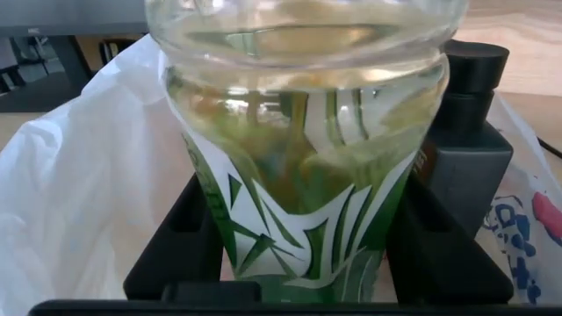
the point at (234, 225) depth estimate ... 7.8 cm
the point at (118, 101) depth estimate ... 12.4 cm
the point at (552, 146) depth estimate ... 27.5 cm
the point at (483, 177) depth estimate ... 11.9 cm
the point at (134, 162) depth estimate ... 13.7 cm
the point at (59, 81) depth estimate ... 56.4 cm
